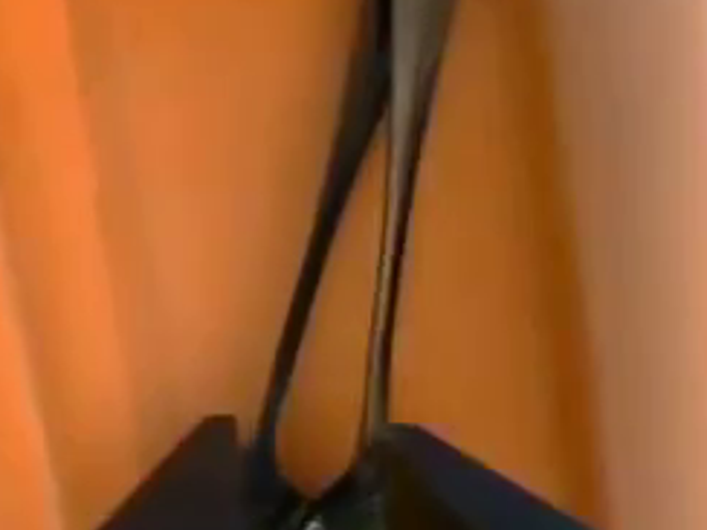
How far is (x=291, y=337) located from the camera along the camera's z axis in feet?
0.65

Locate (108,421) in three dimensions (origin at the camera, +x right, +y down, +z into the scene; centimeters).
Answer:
(-5.3, 3.4, 19.7)

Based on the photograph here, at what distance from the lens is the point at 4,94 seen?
0.613 feet

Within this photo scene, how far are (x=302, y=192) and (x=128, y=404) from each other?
0.192ft

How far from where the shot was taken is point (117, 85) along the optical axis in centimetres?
19.0

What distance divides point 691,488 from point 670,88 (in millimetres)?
70

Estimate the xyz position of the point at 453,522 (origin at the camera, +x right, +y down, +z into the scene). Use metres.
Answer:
(0.008, 0.022, 0.079)

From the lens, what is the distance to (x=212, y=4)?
0.19m

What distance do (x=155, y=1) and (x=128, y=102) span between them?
21mm

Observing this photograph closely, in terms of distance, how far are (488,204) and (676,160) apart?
50 mm

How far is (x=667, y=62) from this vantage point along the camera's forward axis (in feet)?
0.50

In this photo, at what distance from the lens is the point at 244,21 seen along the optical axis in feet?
0.63

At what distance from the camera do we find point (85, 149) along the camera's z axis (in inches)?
7.50

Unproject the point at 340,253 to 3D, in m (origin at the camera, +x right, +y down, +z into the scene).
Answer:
(-0.003, -0.002, 0.198)

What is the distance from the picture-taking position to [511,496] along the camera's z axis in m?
0.08

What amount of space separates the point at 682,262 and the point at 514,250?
0.150 ft

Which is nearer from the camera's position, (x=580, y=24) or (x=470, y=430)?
(x=580, y=24)

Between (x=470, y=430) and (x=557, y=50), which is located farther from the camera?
(x=470, y=430)

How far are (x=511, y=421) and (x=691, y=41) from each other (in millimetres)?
91

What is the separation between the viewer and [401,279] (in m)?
0.20
